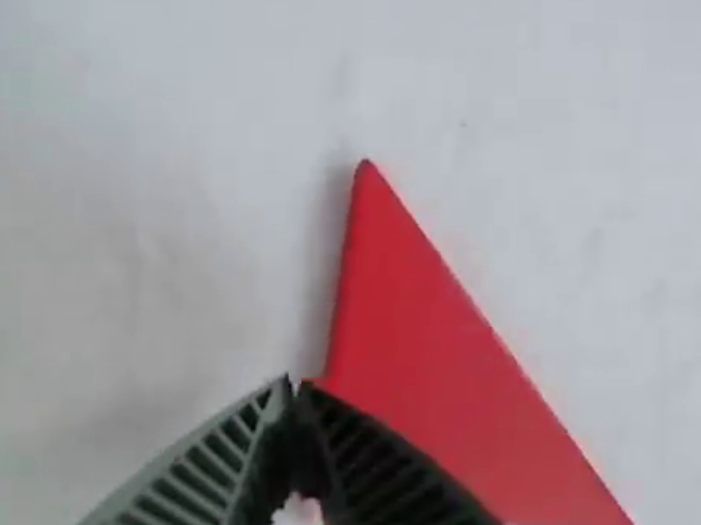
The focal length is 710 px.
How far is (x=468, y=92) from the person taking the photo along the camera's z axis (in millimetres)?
147

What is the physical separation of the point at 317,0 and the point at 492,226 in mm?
57

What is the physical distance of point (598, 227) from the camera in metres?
0.152

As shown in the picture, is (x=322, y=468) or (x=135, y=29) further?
(x=135, y=29)

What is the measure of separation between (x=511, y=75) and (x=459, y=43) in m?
0.013

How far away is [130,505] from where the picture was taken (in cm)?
9.2

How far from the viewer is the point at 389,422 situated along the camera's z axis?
0.449 ft

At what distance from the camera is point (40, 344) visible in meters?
0.129

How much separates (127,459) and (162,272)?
0.115 ft

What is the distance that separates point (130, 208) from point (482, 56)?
0.077 m

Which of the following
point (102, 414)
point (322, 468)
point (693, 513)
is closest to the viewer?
point (322, 468)

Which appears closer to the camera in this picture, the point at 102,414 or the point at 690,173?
the point at 102,414

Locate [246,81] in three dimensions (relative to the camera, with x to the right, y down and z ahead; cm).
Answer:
(-2.0, -3.5, 13.9)

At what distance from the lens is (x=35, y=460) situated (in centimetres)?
12.9

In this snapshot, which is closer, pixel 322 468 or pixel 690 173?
pixel 322 468

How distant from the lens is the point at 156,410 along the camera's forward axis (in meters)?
0.133

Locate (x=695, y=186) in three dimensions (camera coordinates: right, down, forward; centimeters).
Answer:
(7.4, -1.6, 15.6)

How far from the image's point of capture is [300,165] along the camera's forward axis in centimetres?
14.0

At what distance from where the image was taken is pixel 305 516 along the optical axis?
0.451 ft

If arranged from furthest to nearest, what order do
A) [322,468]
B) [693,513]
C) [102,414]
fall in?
1. [693,513]
2. [102,414]
3. [322,468]

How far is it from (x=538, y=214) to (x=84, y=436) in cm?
9.9

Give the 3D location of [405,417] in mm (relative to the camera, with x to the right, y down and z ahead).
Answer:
(11, 30, 138)

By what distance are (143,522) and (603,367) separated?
0.330ft
